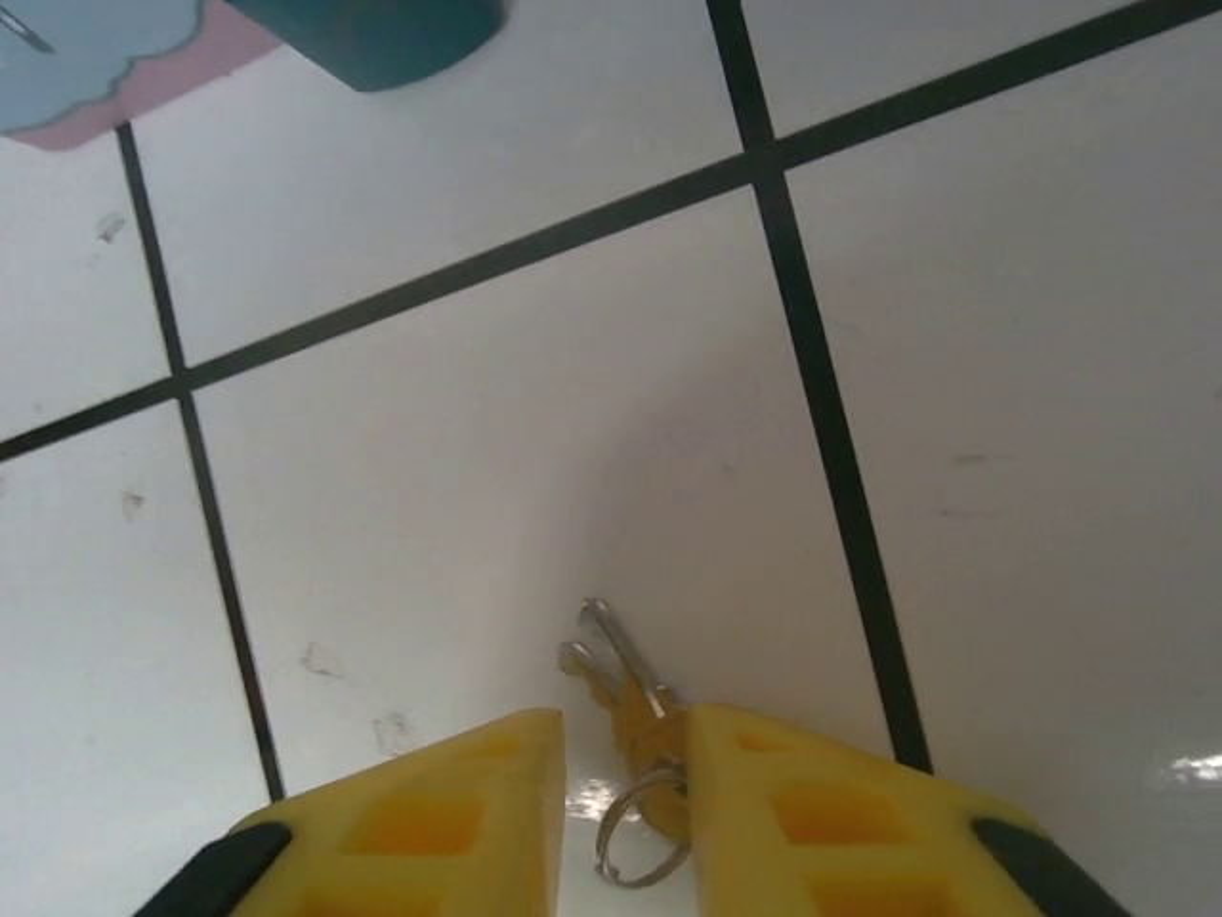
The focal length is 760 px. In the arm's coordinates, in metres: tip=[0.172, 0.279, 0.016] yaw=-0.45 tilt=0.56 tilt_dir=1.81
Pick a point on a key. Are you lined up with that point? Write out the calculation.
Key: at (615, 669)
Going straight down, the gripper lands at: (647, 722)
Offset right in the image ≈ -0.004 m
Offset up in the image ≈ 0.007 m
Image right, in the arm's axes = (cos(yaw), sin(yaw)) = (cos(-0.45), sin(-0.45)) = (0.900, -0.435)
Image up, in the arm's axes = (-sin(yaw), cos(yaw)) = (0.435, 0.900)
Move = offset right · image right + offset up · image up = -0.004 · (0.900, -0.435) + 0.007 · (0.435, 0.900) = (-0.001, 0.008) m
New position = tip + move = (0.172, 0.279) + (-0.001, 0.008) = (0.171, 0.287) m
Distance to move = √((-0.001)² + 0.008²) = 0.008 m
Lined up (within 0.02 m)? 0.008 < 0.02, so yes
